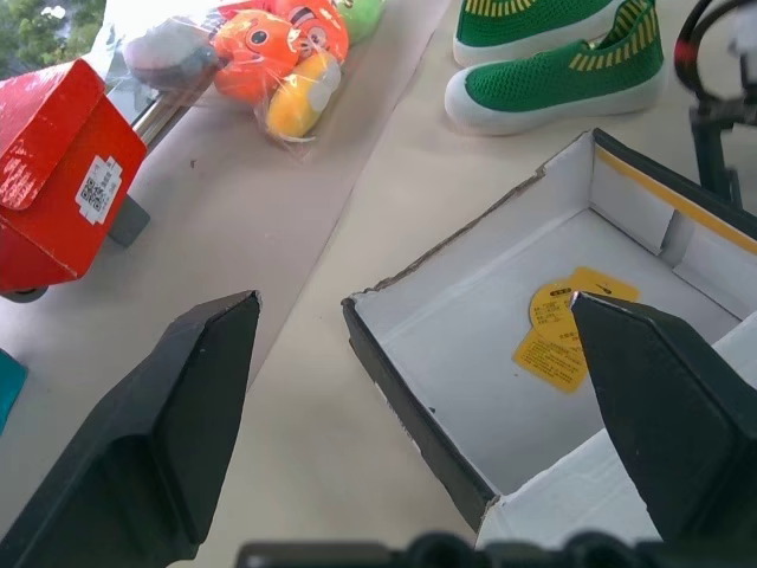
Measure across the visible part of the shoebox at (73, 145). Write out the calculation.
Real size ≈ 15.0 cm
Edges: (73, 62), (73, 278)
Apparent size = 278 - 62 = 216 px
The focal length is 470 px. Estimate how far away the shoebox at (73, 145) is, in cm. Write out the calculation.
Distance from the camera = focal length · real size / apparent size = 470 · 15.0 / 216 = 32.6 cm
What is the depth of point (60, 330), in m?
0.376
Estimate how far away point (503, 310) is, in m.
0.278
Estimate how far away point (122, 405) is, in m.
0.062
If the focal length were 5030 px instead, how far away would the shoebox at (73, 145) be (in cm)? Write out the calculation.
Distance from the camera = focal length · real size / apparent size = 5030 · 15.0 / 216 = 349.3 cm
